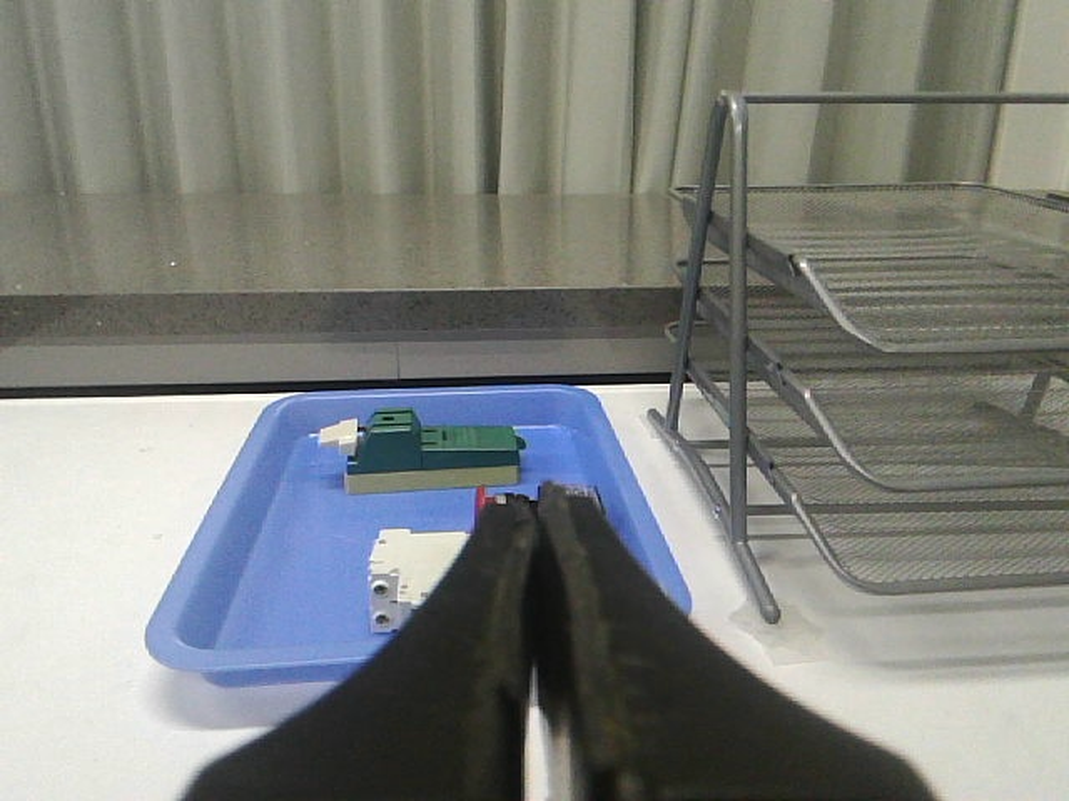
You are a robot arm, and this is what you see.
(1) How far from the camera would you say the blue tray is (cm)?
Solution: 46.5cm or so.
